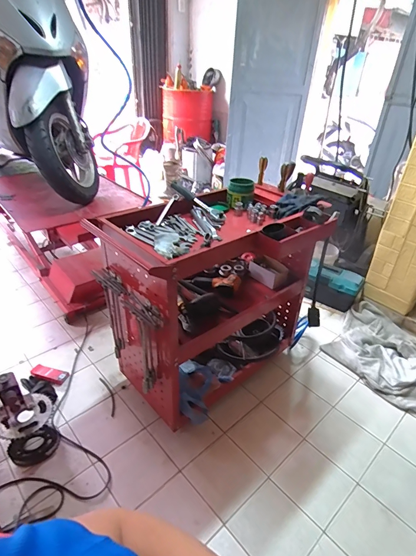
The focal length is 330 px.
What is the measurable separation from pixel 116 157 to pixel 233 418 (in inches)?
75.07

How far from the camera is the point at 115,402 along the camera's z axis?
4.047ft

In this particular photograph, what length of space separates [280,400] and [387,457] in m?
0.384

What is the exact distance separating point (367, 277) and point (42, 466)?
5.236 ft

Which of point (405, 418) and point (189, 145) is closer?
point (405, 418)

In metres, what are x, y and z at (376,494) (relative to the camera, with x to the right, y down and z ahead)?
(0.514, 0.662, 1.020)

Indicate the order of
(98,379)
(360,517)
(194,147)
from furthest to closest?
(194,147) → (98,379) → (360,517)

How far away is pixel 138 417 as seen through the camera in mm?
1196

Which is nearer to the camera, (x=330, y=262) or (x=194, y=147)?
(x=330, y=262)

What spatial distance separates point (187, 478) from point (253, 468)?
211 millimetres

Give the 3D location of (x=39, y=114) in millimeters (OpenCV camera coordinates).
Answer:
(-581, -565, 1154)

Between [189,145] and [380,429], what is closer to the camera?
[380,429]

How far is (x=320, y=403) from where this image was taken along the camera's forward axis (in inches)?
51.14

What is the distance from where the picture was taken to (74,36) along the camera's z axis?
1193mm

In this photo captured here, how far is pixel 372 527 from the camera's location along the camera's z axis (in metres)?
0.926

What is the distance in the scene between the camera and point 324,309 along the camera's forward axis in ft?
5.794

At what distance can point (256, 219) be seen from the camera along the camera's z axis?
1098 millimetres

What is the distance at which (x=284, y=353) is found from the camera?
4.775ft

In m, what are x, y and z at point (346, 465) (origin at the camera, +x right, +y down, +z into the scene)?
(0.450, 0.610, 1.088)

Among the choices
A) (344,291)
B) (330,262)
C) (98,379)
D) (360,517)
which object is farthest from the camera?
(330,262)

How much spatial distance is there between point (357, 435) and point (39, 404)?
1074 mm

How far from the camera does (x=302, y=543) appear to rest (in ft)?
2.934

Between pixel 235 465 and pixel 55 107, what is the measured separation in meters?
1.400
